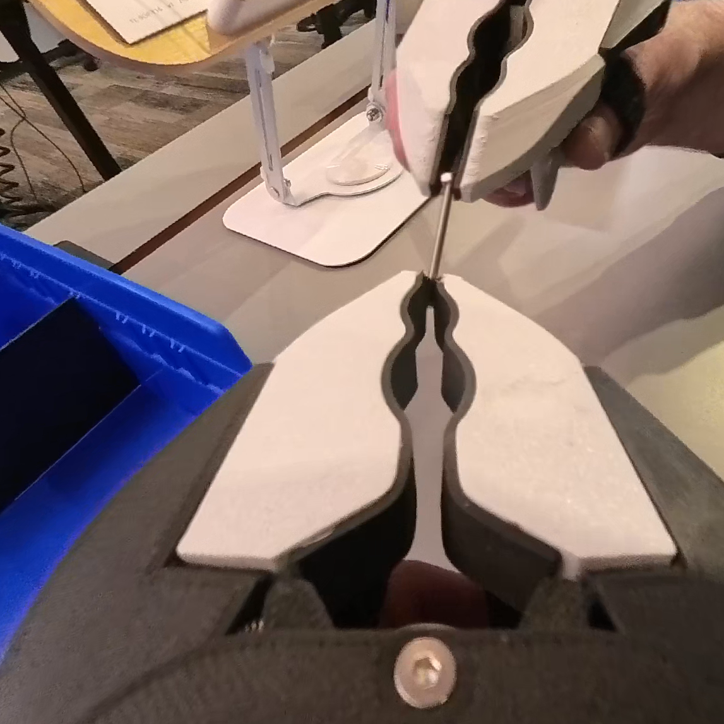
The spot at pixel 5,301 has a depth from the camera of 39.8 cm.
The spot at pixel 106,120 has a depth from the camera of 284.5 cm.
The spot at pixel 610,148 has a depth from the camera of 16.0 cm.
